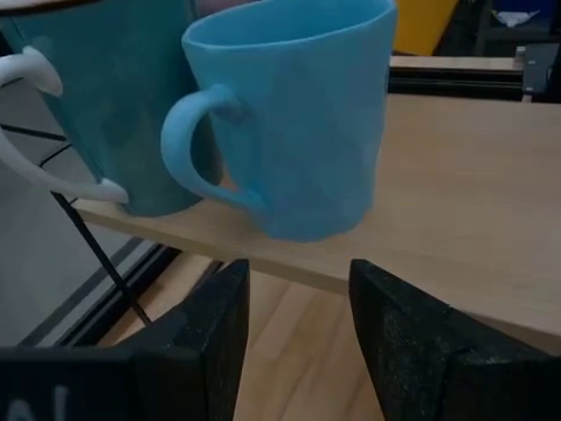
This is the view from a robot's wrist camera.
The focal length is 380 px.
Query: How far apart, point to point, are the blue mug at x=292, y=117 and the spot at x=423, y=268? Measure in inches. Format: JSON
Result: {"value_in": 3.3}
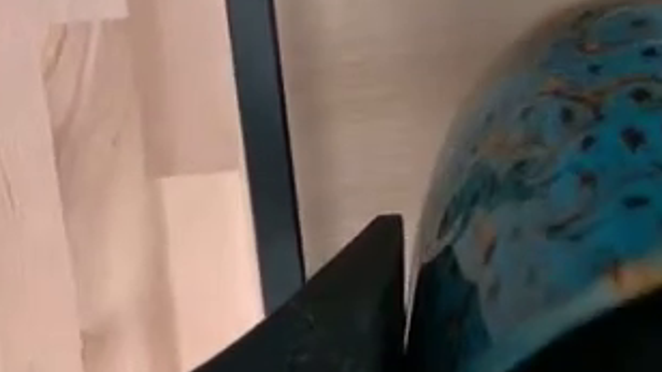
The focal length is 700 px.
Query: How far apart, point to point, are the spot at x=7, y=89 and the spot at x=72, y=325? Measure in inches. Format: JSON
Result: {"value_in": 4.9}
